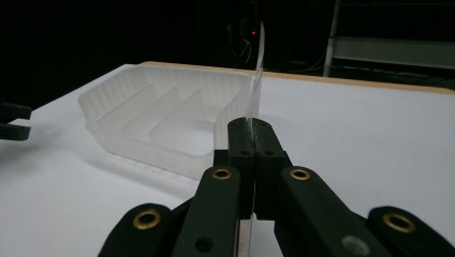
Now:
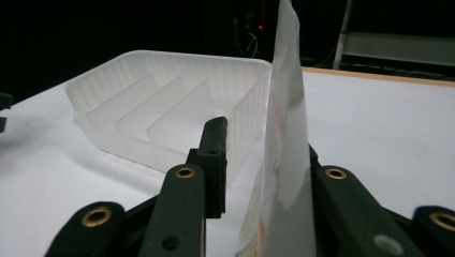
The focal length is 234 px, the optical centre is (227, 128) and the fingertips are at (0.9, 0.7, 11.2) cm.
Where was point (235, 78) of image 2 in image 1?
[223, 88]
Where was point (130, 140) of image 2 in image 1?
[135, 143]
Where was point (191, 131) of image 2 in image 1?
[187, 133]
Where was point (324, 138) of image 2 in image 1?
[299, 139]
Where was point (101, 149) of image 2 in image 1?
[108, 151]
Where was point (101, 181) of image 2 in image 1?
[110, 178]
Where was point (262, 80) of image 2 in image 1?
[244, 90]
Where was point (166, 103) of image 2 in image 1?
[165, 110]
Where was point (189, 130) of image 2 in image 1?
[185, 132]
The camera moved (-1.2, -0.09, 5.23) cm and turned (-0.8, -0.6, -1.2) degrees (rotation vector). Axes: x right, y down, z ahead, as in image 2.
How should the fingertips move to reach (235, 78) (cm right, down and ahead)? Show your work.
Match in image 1: (223, 88)
Lens distortion: small
Without the rotation = (223, 88) rotated by (0.8, 0.6, 1.2) degrees = (226, 85)
Disparity in x = 226 - 235 = -9 px, too small to triangulate
Estimated depth ≈ 30.9 cm
Right of the camera = (x - centre x) · depth / focal length = (235 - 227) · 30.9 / 234 = 1.1 cm
Down from the camera = (y - centre y) · depth / focal length = (78 - 128) · 30.9 / 234 = -6.6 cm
Offset = (right, down, depth) - fingertips = (1.1, -6.6, 30.9) - (0.9, 0.7, 11.2) = (0.2, -7.3, 19.7) cm
Between the fingers? no
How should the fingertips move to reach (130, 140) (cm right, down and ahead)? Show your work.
Match in image 1: (135, 143)
Lens distortion: small
Without the rotation = (135, 143) rotated by (0.8, 0.6, 1.2) degrees = (138, 138)
Disparity in x = 138 - 130 = 8 px, too small to triangulate
Estimated depth ≈ 25.3 cm
Right of the camera = (x - centre x) · depth / focal length = (130 - 227) · 25.3 / 234 = -10.5 cm
Down from the camera = (y - centre y) · depth / focal length = (140 - 128) · 25.3 / 234 = 1.3 cm
Offset = (right, down, depth) - fingertips = (-10.5, 1.3, 25.3) - (0.9, 0.7, 11.2) = (-11.4, 0.6, 14.1) cm
Between the fingers? no
